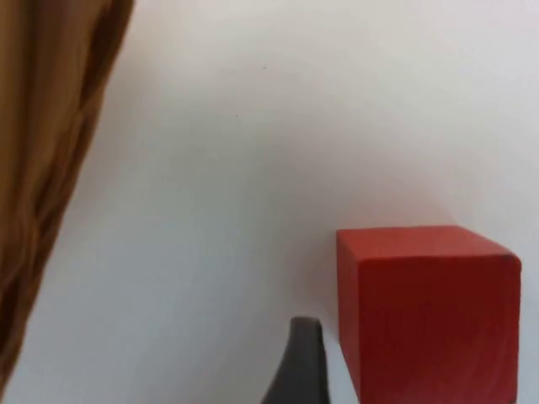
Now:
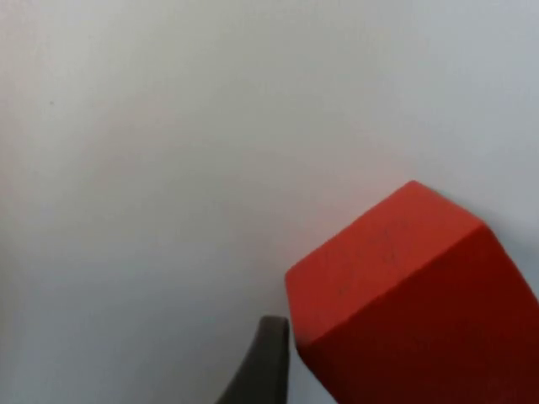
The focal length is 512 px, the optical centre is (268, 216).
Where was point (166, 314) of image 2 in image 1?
[309, 253]
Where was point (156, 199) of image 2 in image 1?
[329, 158]
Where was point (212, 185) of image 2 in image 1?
[375, 158]
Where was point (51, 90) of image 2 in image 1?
[277, 58]
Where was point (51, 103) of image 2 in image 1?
[274, 67]
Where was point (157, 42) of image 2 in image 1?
[367, 40]
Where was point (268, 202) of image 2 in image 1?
[415, 181]
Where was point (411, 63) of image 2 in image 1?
out of view
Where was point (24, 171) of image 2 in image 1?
[237, 114]
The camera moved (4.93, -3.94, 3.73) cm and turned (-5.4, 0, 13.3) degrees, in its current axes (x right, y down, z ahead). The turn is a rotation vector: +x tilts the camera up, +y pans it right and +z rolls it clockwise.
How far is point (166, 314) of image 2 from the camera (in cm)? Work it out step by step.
Match in image 1: (309, 253)
Lens distortion: small
Corrected for the turn = (309, 253) rotated by (5.4, 0, -13.3) degrees = (311, 195)
Shift in x = 311 - 166 = 145 px
Pixels from centre = 311 - 268 = 43 px
Depth = (focal length * move right - pixels from centre * move ahead) / shift = (512 * 4.93 - 43 * 3.73) / 145 = (2524.16 - 160.39) / 145 = 2363.77 / 145 = 16.3 cm
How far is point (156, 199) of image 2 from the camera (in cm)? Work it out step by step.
Match in image 1: (329, 158)
Lens distortion: small
Corrected for the turn = (329, 158) rotated by (5.4, 0, -13.3) degrees = (309, 96)
Shift in x = 309 - 156 = 153 px
Pixels from centre = 309 - 268 = 41 px
Depth = (focal length * move right - pixels from centre * move ahead) / shift = (512 * 4.93 - 41 * 3.73) / 153 = (2524.16 - 152.93) / 153 = 2371.23 / 153 = 15.5 cm
